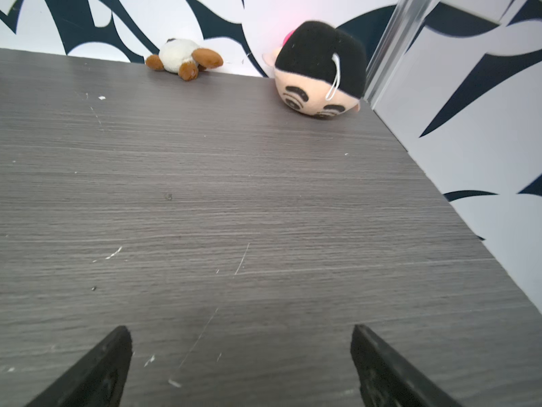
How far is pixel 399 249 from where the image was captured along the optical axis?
222mm

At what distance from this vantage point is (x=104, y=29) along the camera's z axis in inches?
12.84

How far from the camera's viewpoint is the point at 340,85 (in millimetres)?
279

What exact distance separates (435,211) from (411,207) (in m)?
0.027

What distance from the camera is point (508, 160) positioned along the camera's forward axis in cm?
29.8

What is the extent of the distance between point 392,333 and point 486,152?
0.898ft

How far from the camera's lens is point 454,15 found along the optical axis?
0.356 meters

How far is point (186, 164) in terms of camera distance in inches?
8.81

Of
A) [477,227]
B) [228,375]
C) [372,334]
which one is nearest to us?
[372,334]

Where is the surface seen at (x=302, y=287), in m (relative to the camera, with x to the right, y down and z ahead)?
(0.022, 0.059, 0.172)

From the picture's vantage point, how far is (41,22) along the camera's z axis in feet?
0.989

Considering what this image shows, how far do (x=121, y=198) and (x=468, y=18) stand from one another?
472 mm

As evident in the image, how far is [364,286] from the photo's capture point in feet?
0.615

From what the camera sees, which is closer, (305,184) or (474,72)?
(305,184)

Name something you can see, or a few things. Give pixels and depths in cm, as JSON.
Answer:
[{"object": "brown-and-white plush", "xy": [183, 58], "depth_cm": 31.5}]

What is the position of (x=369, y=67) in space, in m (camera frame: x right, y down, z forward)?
(0.180, -0.239, 0.457)

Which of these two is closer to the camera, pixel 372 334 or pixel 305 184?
pixel 372 334

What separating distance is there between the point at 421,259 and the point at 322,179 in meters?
0.112
